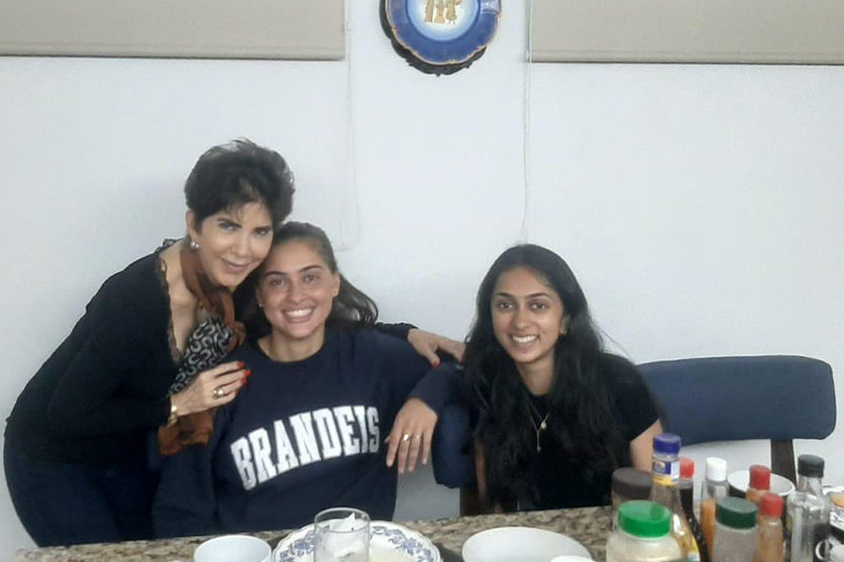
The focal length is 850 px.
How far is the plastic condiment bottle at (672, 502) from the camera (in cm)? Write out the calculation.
Edges: (661, 432), (685, 559)
Physical size ~ 15.4 cm
Apparent size = sqrt((685 - 661)**2 + (559 - 432)**2) = 129 px
Distance from the camera = focal length * physical size / apparent size = 850 * 15.4 / 129 = 101.5 cm
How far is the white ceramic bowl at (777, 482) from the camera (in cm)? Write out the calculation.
Edges: (728, 482), (792, 482)
Physical size ~ 9.1 cm
Apparent size = 792 - 728 = 64 px
Distance from the camera = focal length * physical size / apparent size = 850 * 9.1 / 64 = 120.9 cm
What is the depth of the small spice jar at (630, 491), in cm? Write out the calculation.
Edges: (615, 470), (615, 525)
Physical size ~ 6.8 cm
Apparent size = 525 - 470 = 55 px
Distance from the camera = focal length * physical size / apparent size = 850 * 6.8 / 55 = 105.1 cm
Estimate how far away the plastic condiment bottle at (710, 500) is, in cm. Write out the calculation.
Edges: (722, 458), (709, 560)
Physical size ~ 13.0 cm
Apparent size = sqrt((722 - 709)**2 + (560 - 458)**2) = 103 px
Distance from the camera = focal length * physical size / apparent size = 850 * 13.0 / 103 = 107.3 cm
